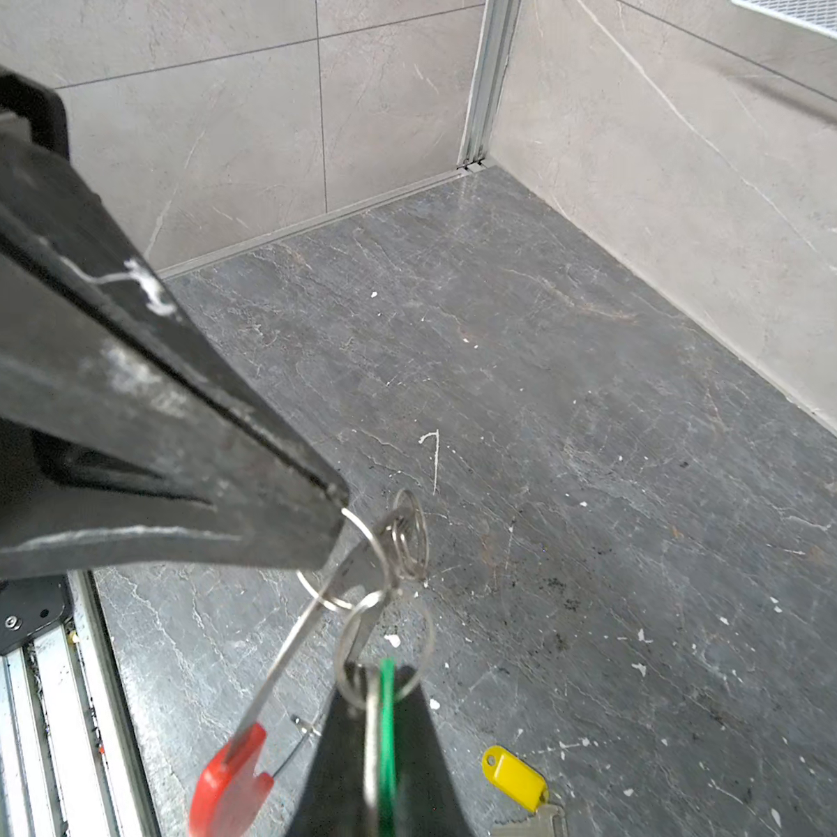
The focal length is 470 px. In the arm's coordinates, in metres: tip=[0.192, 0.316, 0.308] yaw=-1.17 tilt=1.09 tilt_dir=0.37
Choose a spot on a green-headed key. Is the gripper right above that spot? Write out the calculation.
Green-headed key: pixel (386, 723)
Where the gripper would land: (377, 687)
Offset right in the image ≈ 0.000 m
Offset up in the image ≈ -0.007 m
Image right, in the arm's axes = (cos(yaw), sin(yaw)) = (cos(-1.17), sin(-1.17)) = (0.390, -0.921)
Image up, in the arm's axes = (-sin(yaw), cos(yaw)) = (0.921, 0.390)
Move = offset right · image right + offset up · image up = 0.000 · (0.390, -0.921) + (-0.007) · (0.921, 0.390) = (-0.006, -0.003) m
Target = tip + move = (0.192, 0.316) + (-0.006, -0.003) = (0.186, 0.313) m
Distance to move = √((-0.006)² + (-0.003)²) = 0.007 m
Lined up (within 0.02 m)? 0.007 < 0.02, so yes
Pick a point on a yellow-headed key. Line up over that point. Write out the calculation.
Yellow-headed key: pixel (515, 779)
Where the gripper would land: (377, 687)
Offset right in the image ≈ 0.115 m
Offset up in the image ≈ -0.015 m
Image right, in the arm's axes = (cos(yaw), sin(yaw)) = (cos(-1.17), sin(-1.17)) = (0.390, -0.921)
Image up, in the arm's axes = (-sin(yaw), cos(yaw)) = (0.921, 0.390)
Move = offset right · image right + offset up · image up = 0.115 · (0.390, -0.921) + (-0.015) · (0.921, 0.390) = (0.031, -0.112) m
Target = tip + move = (0.192, 0.316) + (0.031, -0.112) = (0.223, 0.204) m
Distance to move = √(0.031² + (-0.112)²) = 0.116 m
Lined up before moving (within 0.02 m)? 0.116 ≥ 0.02, so no
